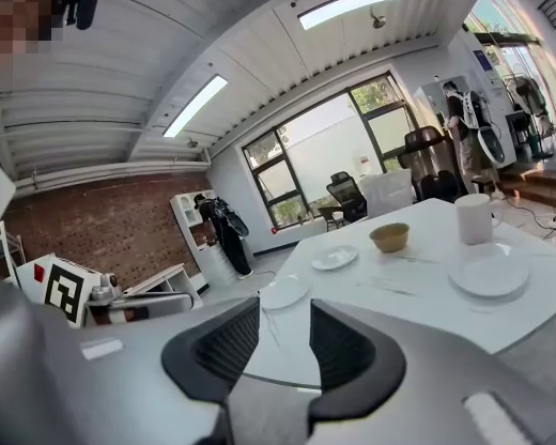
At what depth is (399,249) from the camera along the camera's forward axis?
36.9 centimetres

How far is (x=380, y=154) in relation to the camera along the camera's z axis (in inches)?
98.30

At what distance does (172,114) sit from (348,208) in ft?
9.618

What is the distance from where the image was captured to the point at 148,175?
2554 mm

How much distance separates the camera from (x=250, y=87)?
2.092 metres

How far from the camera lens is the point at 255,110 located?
9.175ft

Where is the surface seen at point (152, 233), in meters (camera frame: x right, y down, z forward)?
(-2.195, 0.205, 2.421)

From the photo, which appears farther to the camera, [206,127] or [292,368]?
[206,127]

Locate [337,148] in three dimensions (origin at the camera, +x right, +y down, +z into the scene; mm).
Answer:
(1131, -1422, 2803)

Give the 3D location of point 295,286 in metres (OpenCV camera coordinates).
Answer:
(0.049, 0.179, 0.435)

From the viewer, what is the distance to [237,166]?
3.448 m

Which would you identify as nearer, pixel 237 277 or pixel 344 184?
pixel 344 184

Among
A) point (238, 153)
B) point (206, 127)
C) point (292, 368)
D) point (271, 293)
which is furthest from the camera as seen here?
point (238, 153)

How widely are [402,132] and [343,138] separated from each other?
112.6 cm

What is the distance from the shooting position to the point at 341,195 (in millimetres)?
2265

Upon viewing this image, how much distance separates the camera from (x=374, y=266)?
14.32 inches

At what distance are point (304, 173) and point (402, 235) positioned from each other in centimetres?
304.6

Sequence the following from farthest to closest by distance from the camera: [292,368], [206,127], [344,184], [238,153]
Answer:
[238,153], [206,127], [344,184], [292,368]

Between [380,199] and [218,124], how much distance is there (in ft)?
10.111

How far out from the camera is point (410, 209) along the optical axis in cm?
58.2

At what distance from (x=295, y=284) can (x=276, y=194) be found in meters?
3.252

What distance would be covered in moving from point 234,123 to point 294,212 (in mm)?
2283

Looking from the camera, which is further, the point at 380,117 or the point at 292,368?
the point at 380,117
